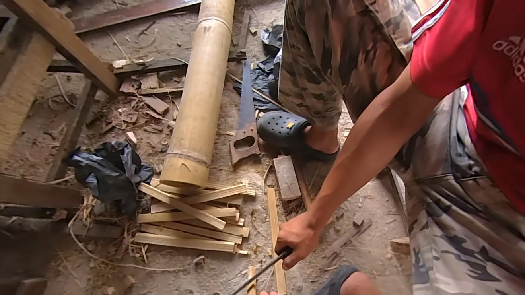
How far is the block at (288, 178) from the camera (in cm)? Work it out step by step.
Opposite edges: (282, 156), (291, 200)
Real size ≈ 13.9 cm
Size in the image = √((291 - 282)² + (200 - 156)²) = 45 px
Focal length ≈ 230 px
Distance = focal length · real size / size in the image = 230 · 13.9 / 45 = 71.0 cm
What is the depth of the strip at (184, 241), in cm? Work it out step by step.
Opposite edges: (134, 237), (234, 247)
Real size ≈ 27.7 cm
Size in the image = √((234 - 134)² + (247 - 237)²) = 100 px
Distance = focal length · real size / size in the image = 230 · 27.7 / 100 = 63.7 cm
